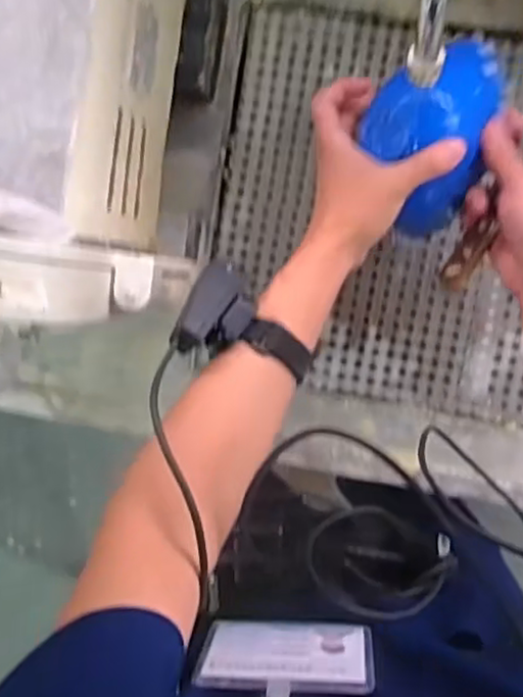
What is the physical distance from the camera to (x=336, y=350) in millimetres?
766

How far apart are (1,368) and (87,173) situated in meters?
0.22

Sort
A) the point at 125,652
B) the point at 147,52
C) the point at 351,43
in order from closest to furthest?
the point at 125,652, the point at 147,52, the point at 351,43

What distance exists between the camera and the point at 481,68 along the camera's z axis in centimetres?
55.1

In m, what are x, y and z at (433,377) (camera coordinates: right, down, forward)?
(0.185, 0.031, 0.757)

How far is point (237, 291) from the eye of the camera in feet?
1.65

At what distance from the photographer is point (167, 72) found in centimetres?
64.8

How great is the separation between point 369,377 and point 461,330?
0.11 metres

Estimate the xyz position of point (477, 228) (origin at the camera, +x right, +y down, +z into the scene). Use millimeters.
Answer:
(176, -98, 577)

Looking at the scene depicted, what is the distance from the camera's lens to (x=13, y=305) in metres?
0.43

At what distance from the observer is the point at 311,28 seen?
0.75 meters

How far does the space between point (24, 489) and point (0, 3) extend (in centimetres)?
135.2

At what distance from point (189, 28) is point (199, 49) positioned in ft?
0.07

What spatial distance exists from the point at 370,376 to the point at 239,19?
1.320ft

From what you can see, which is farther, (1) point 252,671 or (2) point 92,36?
(2) point 92,36

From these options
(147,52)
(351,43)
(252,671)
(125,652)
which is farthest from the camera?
(351,43)

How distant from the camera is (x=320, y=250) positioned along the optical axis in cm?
52.9

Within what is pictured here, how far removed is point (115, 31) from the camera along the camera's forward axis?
1.779 feet

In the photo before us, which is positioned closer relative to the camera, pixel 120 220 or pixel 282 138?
pixel 120 220

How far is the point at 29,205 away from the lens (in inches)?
19.21

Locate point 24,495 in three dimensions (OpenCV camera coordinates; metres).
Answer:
(-0.545, 0.338, 1.647)

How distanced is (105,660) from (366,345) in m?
0.48

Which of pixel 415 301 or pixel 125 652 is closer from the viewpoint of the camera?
pixel 125 652
